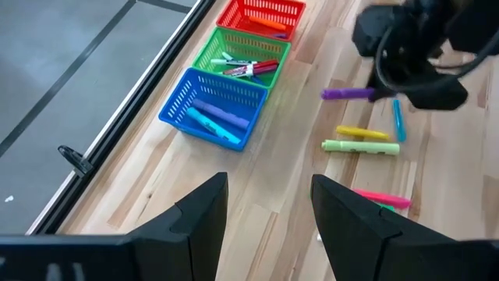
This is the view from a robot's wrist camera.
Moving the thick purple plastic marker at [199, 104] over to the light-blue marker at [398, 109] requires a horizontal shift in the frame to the right.
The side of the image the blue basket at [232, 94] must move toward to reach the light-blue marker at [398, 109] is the right.
